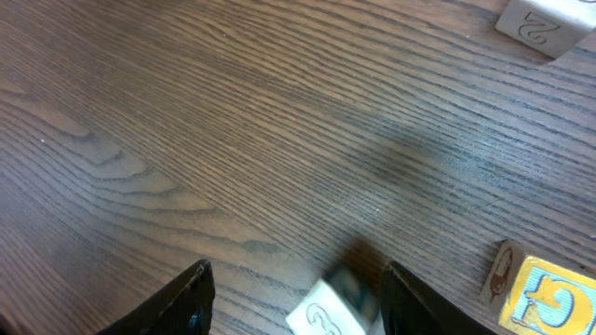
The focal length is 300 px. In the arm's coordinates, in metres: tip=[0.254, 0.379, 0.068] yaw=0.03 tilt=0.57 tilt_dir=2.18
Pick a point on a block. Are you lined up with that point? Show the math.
Block: at (538, 289)
Where the gripper would land: (341, 234)
Offset right in the picture ≈ 0.079 m
Offset up in the picture ≈ -0.009 m
Picture right, in the arm's axes = (cos(yaw), sin(yaw)) = (cos(0.03), sin(0.03)) = (1.000, 0.030)
Picture up, in the arm's axes = (-sin(yaw), cos(yaw)) = (-0.030, 1.000)
Move = offset right · picture right + offset up · picture up = 0.079 · (1.000, 0.030) + (-0.009) · (-0.030, 1.000) = (0.079, -0.007) m
Target = tip + move = (0.254, 0.379) + (0.079, -0.007) = (0.333, 0.372) m
Length of the move = √(0.079² + (-0.007)²) = 0.079 m
Lined up (within 0.02 m)? 0.079 ≥ 0.02, so no
